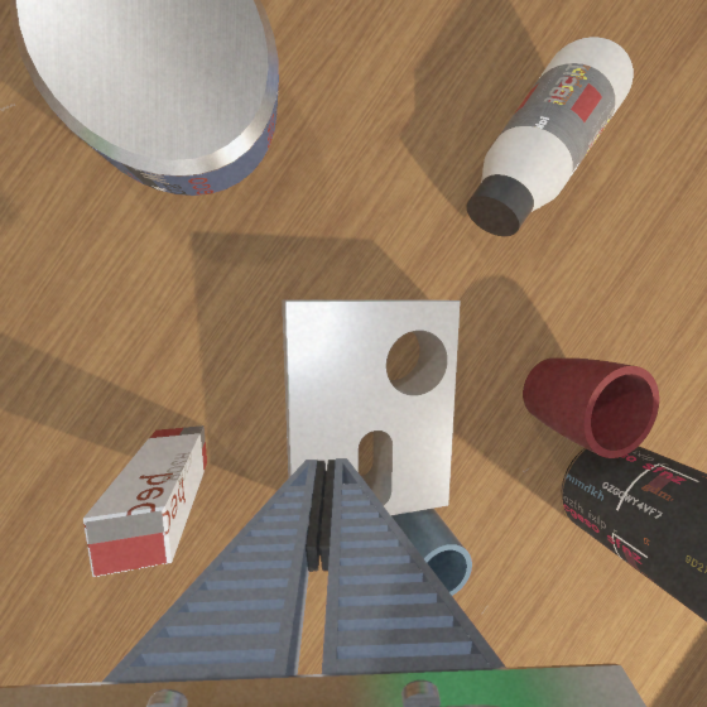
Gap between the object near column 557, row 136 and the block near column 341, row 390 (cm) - 4.8 cm
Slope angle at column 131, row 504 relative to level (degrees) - 90 deg
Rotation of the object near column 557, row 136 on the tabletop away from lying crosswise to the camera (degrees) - 54 deg
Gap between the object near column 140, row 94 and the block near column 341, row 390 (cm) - 5.6 cm
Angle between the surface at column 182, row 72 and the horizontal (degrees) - 0 deg
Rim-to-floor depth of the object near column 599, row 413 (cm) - 4.5 cm
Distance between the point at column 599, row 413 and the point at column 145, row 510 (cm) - 24.9 cm
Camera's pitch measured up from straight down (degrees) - 18 deg
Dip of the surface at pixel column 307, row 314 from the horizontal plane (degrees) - 0 deg
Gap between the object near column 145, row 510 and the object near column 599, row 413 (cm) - 19.5 cm
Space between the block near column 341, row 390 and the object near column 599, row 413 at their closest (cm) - 6.7 cm
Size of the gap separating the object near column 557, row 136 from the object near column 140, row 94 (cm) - 10.0 cm
